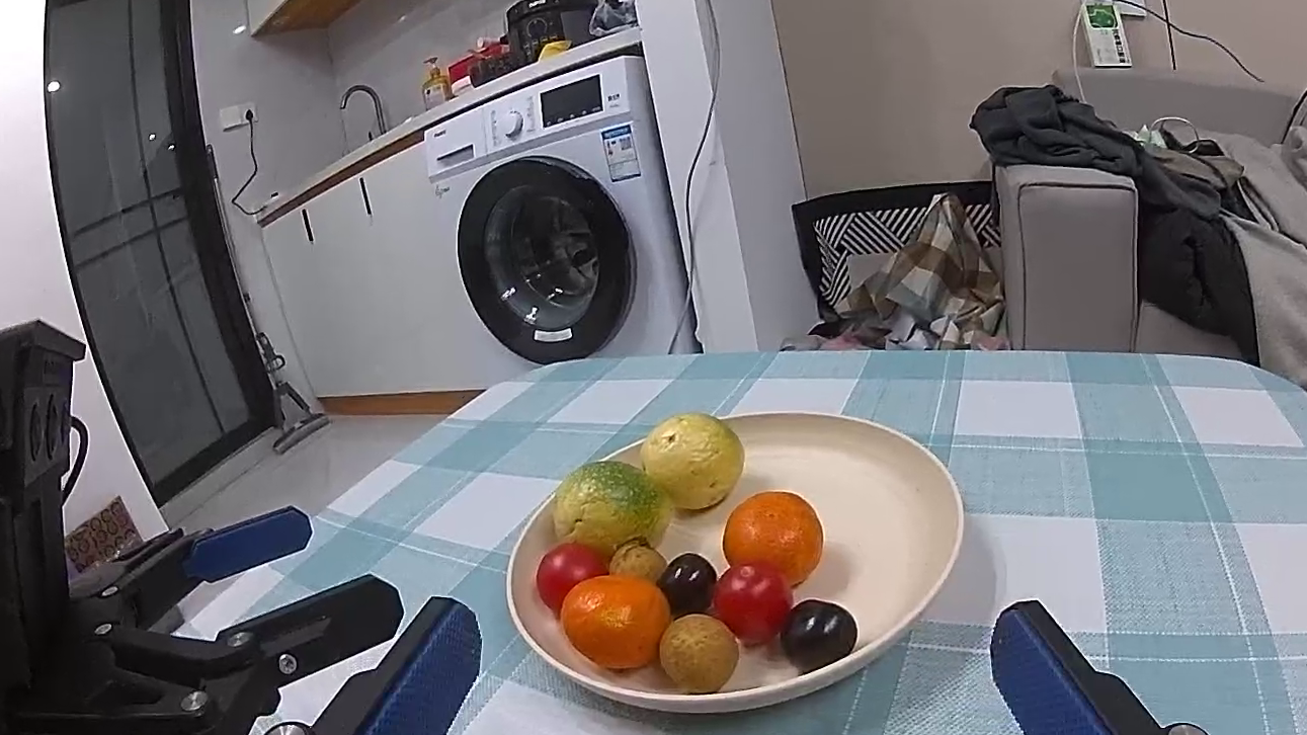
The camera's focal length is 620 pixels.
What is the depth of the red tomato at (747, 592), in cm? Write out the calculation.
Real size ~ 2.8 cm
Edges: (726, 570), (781, 628)
Size in the image = sqrt((781 - 726)**2 + (628 - 570)**2) = 80 px
Depth = focal length * real size / size in the image = 620 * 2.8 / 80 = 21.7 cm
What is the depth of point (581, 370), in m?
0.56
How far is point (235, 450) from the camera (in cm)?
176.5
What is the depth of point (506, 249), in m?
1.35
